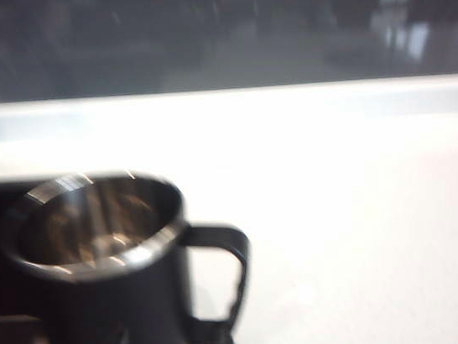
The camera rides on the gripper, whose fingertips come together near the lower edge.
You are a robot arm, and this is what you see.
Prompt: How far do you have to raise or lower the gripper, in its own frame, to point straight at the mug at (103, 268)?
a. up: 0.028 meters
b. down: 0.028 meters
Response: b. down: 0.028 meters

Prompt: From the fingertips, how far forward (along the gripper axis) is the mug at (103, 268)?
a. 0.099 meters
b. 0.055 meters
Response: b. 0.055 meters

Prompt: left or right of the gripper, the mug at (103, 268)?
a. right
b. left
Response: b. left

